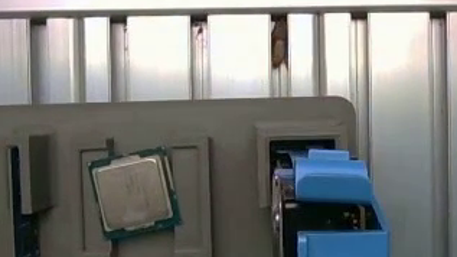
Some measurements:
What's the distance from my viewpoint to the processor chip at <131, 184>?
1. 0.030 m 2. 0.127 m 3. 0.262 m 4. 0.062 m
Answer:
3. 0.262 m
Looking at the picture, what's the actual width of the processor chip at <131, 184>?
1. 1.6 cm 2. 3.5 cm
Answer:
2. 3.5 cm
